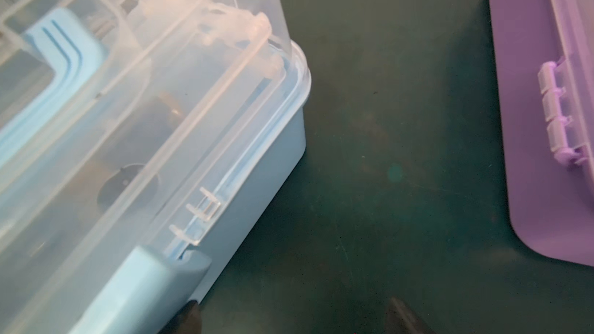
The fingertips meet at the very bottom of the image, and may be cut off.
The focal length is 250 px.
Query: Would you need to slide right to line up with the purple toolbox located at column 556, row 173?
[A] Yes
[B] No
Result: [A]
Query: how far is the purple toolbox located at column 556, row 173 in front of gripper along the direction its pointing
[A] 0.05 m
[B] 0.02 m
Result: [A]
